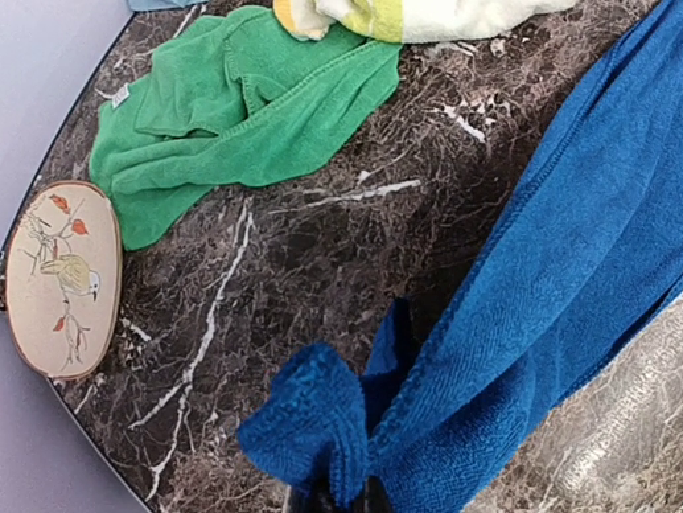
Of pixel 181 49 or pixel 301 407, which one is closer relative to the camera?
pixel 301 407

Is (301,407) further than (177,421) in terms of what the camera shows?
No

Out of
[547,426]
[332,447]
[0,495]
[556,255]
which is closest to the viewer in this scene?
[332,447]

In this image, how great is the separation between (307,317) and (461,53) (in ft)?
0.750

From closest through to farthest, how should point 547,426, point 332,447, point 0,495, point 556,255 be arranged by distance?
point 332,447, point 556,255, point 547,426, point 0,495

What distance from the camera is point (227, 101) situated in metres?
0.327

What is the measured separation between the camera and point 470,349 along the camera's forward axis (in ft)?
0.706

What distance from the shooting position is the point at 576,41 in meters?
0.284

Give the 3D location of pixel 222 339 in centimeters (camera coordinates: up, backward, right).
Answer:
(-6.5, -34.3, -9.3)

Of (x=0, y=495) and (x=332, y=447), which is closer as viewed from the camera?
(x=332, y=447)

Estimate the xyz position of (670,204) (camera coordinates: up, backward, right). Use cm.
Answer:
(3.4, -24.4, 21.8)

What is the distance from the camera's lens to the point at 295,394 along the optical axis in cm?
9.1

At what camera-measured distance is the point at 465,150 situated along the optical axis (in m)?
0.302

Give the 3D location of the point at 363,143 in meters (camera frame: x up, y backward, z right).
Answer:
(0.083, -0.326, 0.017)

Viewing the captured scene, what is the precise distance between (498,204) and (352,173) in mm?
107

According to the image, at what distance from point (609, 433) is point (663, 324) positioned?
0.264 feet

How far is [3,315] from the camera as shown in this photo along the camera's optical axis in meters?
0.496

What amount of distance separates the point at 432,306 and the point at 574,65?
20.6 cm

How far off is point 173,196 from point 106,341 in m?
0.139

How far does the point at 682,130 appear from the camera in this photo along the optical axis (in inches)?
9.64

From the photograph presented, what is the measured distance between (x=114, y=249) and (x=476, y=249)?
11.52 inches

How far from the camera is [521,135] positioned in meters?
0.291

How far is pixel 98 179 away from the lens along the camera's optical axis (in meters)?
0.398
